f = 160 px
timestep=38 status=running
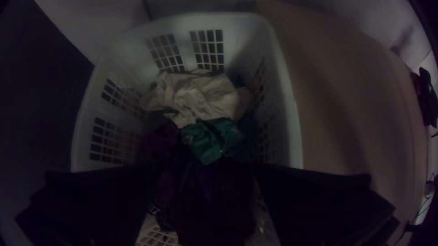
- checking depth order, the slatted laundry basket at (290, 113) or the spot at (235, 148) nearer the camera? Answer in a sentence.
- Of the slatted laundry basket at (290, 113) and the spot at (235, 148), nearest the camera position is the slatted laundry basket at (290, 113).
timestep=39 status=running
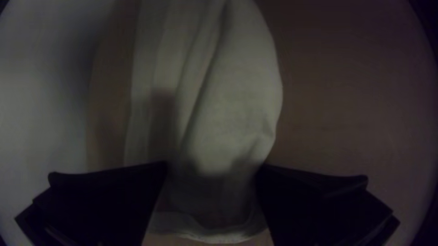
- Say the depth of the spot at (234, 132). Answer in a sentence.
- The range from the camera to the spot at (234, 132) is 10.6 cm.
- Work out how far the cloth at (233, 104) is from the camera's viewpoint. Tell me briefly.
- The cloth at (233, 104) sits 10.6 cm from the camera.
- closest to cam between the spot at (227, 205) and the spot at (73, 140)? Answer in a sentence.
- Of the two, the spot at (227, 205) and the spot at (73, 140), the one nearest the camera is the spot at (227, 205).
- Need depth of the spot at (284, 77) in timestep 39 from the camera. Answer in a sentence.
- Relative to the camera, the spot at (284, 77) in timestep 39 sits at a depth of 9.6 cm.
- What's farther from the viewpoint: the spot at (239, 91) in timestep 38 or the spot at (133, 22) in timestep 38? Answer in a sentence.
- Of the spot at (239, 91) in timestep 38 and the spot at (133, 22) in timestep 38, the one farther from the camera is the spot at (133, 22) in timestep 38.
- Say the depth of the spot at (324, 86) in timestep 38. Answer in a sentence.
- The distance from the camera to the spot at (324, 86) in timestep 38 comes out to 22.9 cm.
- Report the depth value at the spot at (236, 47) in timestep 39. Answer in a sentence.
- The distance from the camera to the spot at (236, 47) in timestep 39 comes out to 10.3 cm.
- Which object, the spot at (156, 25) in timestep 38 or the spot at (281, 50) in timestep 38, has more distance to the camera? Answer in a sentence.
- Looking at the spot at (156, 25) in timestep 38 and the spot at (281, 50) in timestep 38, the one further back is the spot at (156, 25) in timestep 38.
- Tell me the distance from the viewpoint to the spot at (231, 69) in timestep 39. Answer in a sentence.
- The camera sees the spot at (231, 69) in timestep 39 at a depth of 10.4 cm.
